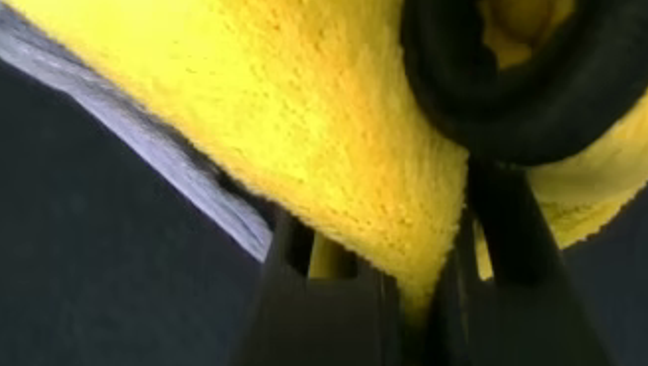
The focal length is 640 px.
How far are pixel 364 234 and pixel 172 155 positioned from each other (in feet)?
0.338

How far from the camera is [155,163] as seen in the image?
6.91 inches

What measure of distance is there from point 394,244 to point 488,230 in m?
0.021

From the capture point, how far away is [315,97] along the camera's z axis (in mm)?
80

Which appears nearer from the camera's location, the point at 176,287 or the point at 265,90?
the point at 265,90

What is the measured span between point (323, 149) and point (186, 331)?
130 millimetres

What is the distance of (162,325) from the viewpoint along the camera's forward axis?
19.1 cm

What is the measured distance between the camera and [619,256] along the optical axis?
0.231m

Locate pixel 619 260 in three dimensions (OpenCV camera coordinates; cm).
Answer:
(10.7, 2.8, 23.2)

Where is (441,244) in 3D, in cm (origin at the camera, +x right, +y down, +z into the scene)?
(1.6, 0.8, 8.9)

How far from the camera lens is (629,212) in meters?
0.228

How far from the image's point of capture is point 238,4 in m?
0.078

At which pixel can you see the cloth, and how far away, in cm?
(243, 28), 7.8 cm

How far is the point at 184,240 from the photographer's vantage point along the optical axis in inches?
7.38

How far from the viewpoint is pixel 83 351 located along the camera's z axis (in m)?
0.187

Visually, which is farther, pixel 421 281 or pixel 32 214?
pixel 32 214

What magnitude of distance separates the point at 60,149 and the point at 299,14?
117 millimetres
